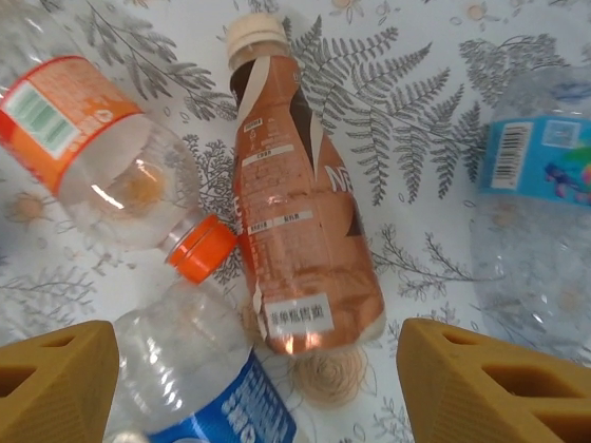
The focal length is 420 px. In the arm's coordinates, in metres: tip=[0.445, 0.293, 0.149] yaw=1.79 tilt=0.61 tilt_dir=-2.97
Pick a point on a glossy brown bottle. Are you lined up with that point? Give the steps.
Glossy brown bottle: at (302, 243)
Going straight down, the gripper lands at: (250, 298)
Offset right in the image ≈ 0.021 m
Offset up in the image ≈ 0.023 m
Image right, in the arm's axes = (cos(yaw), sin(yaw)) = (cos(1.79), sin(1.79)) = (-0.217, 0.976)
Image up, in the arm's axes = (-sin(yaw), cos(yaw)) = (-0.976, -0.217)
Move = offset right × image right + offset up × image up = 0.021 × (-0.217, 0.976) + 0.023 × (-0.976, -0.217) = (-0.027, 0.016) m
Goal = tip + move = (0.445, 0.293) + (-0.027, 0.016) = (0.418, 0.309) m
Distance to move = √((-0.027)² + 0.016²) = 0.031 m
Lined up (within 0.02 m)? 0.031 ≥ 0.02, so no
